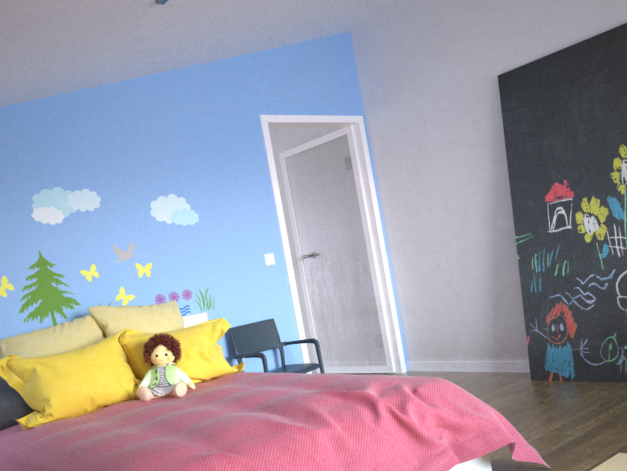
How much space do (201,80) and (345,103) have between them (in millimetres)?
1311

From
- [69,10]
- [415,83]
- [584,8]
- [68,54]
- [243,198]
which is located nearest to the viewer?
[69,10]

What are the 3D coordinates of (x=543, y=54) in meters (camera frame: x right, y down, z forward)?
(1.44, -1.13, 4.32)

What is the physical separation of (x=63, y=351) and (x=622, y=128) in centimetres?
332

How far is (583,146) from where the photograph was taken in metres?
4.06

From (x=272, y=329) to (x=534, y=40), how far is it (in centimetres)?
253

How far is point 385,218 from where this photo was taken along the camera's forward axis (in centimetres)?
548

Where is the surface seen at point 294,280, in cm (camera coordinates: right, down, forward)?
(-14, 33, 482)

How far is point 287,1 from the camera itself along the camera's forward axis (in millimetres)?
3876

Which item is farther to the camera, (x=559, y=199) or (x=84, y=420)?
(x=559, y=199)

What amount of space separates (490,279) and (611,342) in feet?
3.40

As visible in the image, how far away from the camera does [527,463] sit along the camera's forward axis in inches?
107

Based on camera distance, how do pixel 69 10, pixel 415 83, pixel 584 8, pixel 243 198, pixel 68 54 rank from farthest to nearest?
pixel 415 83 → pixel 243 198 → pixel 584 8 → pixel 68 54 → pixel 69 10

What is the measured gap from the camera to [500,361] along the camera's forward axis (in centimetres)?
474

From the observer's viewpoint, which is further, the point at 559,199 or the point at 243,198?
the point at 243,198

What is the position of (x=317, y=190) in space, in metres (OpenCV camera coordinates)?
(0.03, -0.39, 5.88)

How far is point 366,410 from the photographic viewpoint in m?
2.36

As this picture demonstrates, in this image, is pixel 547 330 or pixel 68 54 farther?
pixel 547 330

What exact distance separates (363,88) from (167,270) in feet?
7.73

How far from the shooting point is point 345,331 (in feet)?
18.9

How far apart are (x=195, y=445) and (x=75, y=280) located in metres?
2.04

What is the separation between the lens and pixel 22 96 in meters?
3.69

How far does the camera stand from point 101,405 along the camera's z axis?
3121mm
